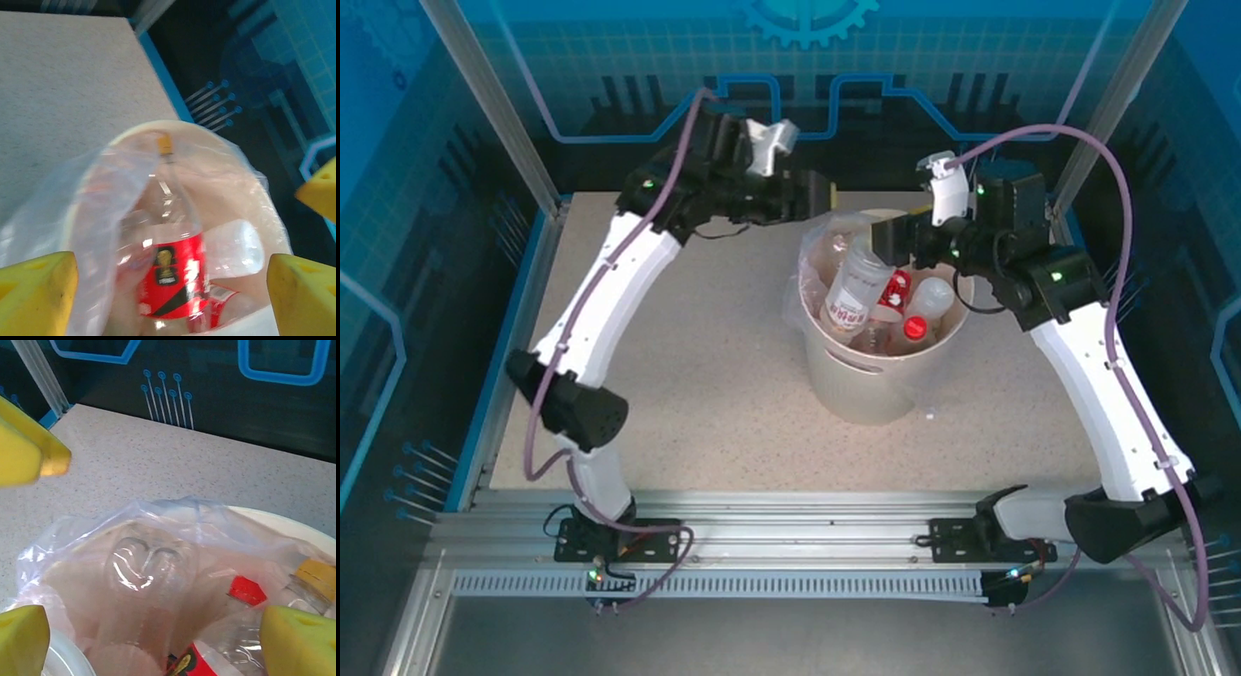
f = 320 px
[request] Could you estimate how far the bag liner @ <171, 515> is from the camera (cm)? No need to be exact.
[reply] Seen from the camera, the bag liner @ <171, 515> lies at a depth of 21 cm.
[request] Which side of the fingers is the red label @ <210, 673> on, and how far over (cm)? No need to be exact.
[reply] The off-center distance of the red label @ <210, 673> from the gripper centerline is 3 cm to the right.
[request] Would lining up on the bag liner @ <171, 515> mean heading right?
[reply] yes
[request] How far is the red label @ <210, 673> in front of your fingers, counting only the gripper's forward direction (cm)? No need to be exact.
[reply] The remaining forward travel before the fingers are even with the red label @ <210, 673> is 5 cm.
